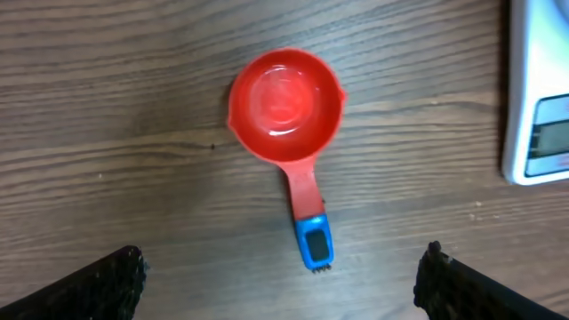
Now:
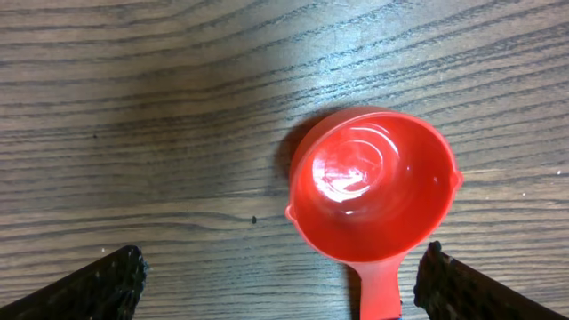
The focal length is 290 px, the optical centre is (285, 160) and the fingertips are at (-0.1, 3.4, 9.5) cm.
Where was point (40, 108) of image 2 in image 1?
[50, 67]
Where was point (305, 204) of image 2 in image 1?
[244, 123]
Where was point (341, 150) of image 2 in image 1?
[272, 87]
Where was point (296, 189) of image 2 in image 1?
[235, 109]
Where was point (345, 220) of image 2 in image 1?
[277, 137]
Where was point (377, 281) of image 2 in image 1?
[299, 178]
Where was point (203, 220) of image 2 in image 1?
[174, 148]
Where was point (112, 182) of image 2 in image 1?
[105, 121]
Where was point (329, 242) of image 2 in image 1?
[263, 148]
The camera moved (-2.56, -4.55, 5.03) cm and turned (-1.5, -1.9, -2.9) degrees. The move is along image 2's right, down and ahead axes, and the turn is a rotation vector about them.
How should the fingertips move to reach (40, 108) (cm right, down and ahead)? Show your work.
Same point in image 1: (50, 67)
Lens distortion: small
Corrected for the turn = (50, 67) rotated by (1.5, 1.9, 2.9) degrees = (69, 50)
Disparity in y = 50 - 108 = -58 px
Pixels from centre = 50 - 160 = -110 px
Depth = (focal length * move down - pixels from centre * move ahead) / disparity = (290 * (-4.55) - (-110) * 5.03) / (-58) = (-1319.5 - (-553.3)) / (-58) = -766.2 / (-58) = 13.2 cm
Right of the camera ≈ -11.3 cm
Down from the camera ≈ -2.4 cm
Offset = (right, down, depth) - fingertips = (-11.3, -2.4, 13.2) - (-0.1, 3.4, 9.5) = (-11.2, -5.8, 3.7) cm
Between the fingers? no
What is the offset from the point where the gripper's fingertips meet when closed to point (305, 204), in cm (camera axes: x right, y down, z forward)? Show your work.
Same point in image 1: (244, 123)
Lens distortion: small
Corrected for the turn = (244, 123) rotated by (1.5, 1.9, 2.9) degrees = (256, 114)
Disparity in y = 114 - 204 = -90 px
Pixels from centre = 114 - 160 = -46 px
Depth = (focal length * move down - pixels from centre * move ahead) / disparity = (290 * (-4.55) - (-46) * 5.03) / (-90) = (-1319.5 - (-231.38)) / (-90) = -1088.12 / (-90) = 12.1 cm
Right of the camera = (x - centre x) * depth / focal length = (305 - 285) * 12.1 / 290 = 0.8 cm
Down from the camera = (y - centre y) * depth / focal length = (204 - 160) * 12.1 / 290 = 1.8 cm
Offset = (right, down, depth) - fingertips = (0.8, 1.8, 12.1) - (-0.1, 3.4, 9.5) = (0.9, -1.6, 2.6) cm
Between the fingers? no
